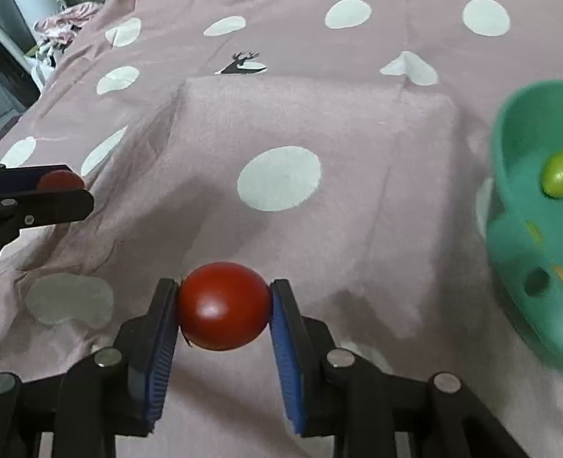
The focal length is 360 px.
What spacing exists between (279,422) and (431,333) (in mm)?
87

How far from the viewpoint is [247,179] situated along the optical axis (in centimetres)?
29.3

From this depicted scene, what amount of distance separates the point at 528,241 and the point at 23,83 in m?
1.617

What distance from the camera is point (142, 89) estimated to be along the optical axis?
1.382 ft

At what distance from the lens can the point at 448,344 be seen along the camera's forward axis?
166 mm

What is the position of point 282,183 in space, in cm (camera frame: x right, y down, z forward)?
(0.1, -3.6, 28.2)

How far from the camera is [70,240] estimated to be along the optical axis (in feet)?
0.873

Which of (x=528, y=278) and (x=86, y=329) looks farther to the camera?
(x=86, y=329)

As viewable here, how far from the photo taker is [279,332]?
10.2cm

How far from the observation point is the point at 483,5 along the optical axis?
36.1 centimetres

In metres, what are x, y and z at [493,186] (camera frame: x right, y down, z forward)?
(0.158, -0.027, 0.229)

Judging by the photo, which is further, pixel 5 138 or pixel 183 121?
pixel 5 138

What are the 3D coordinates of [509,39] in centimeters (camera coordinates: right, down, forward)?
(30.5, -22.8, 34.3)

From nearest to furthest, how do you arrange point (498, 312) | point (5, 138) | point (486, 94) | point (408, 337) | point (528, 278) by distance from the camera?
point (528, 278)
point (408, 337)
point (498, 312)
point (486, 94)
point (5, 138)

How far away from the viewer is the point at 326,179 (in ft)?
0.896

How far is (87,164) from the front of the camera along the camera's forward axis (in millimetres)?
336

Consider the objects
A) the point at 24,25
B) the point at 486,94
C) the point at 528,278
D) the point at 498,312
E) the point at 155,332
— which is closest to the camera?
the point at 155,332

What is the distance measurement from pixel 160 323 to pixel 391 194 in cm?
18.1

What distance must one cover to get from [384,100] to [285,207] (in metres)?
0.127

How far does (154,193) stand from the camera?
29.9cm

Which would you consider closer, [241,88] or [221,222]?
[221,222]

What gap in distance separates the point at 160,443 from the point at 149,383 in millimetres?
116

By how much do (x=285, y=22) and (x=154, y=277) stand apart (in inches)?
16.60
